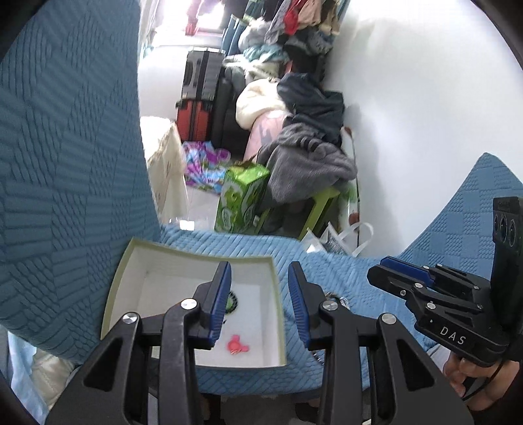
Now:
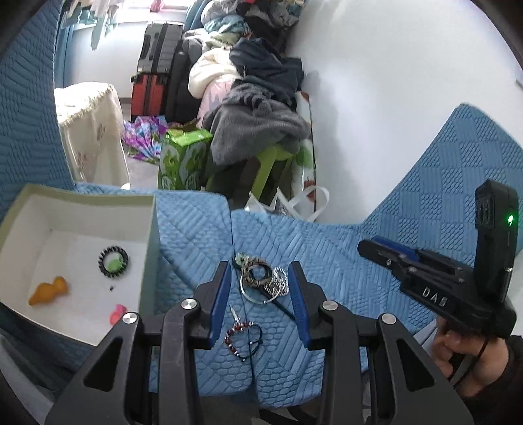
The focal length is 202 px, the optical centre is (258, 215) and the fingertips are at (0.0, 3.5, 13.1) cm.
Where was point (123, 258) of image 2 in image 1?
[233, 299]
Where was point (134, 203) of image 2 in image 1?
[249, 261]
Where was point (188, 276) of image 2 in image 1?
[290, 315]
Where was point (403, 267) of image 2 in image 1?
[419, 300]
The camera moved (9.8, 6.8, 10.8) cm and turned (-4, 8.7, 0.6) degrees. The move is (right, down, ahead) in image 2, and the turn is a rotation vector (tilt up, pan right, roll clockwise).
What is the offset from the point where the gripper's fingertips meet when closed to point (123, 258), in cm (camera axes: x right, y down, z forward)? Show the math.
In image 1: (233, 299)
Lens distortion: too large to triangulate
Depth by eye ≈ 24.2 cm
Right of the camera ≈ -19.9 cm
Down from the camera ≈ 6.3 cm
From the fingertips = (right, down, depth) - fingertips = (-19.9, 6.3, 24.2) - (0.0, 3.5, 13.1) = (-19.9, 2.8, 11.1) cm
Between the fingers? no
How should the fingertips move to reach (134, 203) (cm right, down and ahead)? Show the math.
In image 1: (249, 261)
Lens distortion: too large to triangulate
Depth by eye ≈ 21.1 cm
Right of the camera ≈ -15.1 cm
Down from the camera ≈ -1.4 cm
From the fingertips = (right, down, depth) - fingertips = (-15.1, -1.4, 21.1) - (0.0, 3.5, 13.1) = (-15.1, -4.9, 8.0) cm
Between the fingers? no
